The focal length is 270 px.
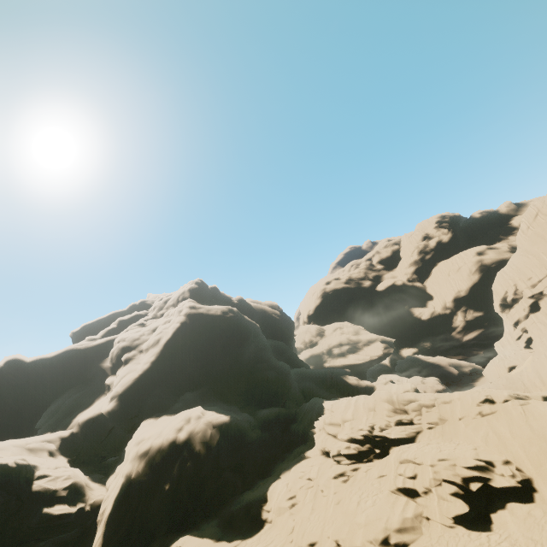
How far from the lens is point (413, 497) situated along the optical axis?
1422 cm

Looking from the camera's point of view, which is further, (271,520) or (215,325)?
(215,325)

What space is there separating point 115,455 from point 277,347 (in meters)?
32.2

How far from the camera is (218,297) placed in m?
63.2

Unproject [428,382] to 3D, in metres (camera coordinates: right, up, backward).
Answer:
(34.19, -24.02, -60.28)

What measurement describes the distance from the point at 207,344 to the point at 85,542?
843 inches

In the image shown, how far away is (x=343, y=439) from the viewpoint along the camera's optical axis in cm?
2077

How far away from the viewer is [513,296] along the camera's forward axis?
62.0 metres

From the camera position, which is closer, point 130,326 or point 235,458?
point 235,458

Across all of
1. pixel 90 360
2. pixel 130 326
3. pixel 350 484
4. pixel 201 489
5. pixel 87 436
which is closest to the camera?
pixel 350 484

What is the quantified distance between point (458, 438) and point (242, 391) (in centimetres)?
2590

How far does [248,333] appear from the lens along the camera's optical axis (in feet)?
140

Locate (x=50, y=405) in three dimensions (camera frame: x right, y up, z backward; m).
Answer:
(-29.38, -17.43, -36.09)

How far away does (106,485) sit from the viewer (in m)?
23.1

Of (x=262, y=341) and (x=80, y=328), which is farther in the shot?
(x=80, y=328)

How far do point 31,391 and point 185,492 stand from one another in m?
33.7

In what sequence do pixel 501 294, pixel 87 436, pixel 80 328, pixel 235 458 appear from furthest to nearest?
pixel 501 294, pixel 80 328, pixel 87 436, pixel 235 458

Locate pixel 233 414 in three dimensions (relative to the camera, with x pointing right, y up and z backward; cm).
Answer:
(-412, -1457, -2834)

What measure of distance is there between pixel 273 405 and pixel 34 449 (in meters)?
22.9

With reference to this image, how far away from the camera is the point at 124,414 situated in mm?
28781

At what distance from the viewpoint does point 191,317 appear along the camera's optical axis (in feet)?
137

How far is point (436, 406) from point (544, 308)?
5573 cm

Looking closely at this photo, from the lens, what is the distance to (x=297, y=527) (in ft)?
52.1
